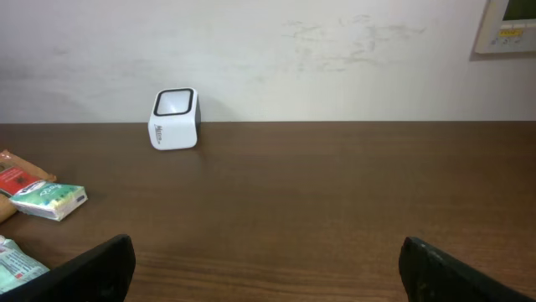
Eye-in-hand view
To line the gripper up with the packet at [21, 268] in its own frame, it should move 25 cm to the left and 15 cm down.
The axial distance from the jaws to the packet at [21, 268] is 12 cm.
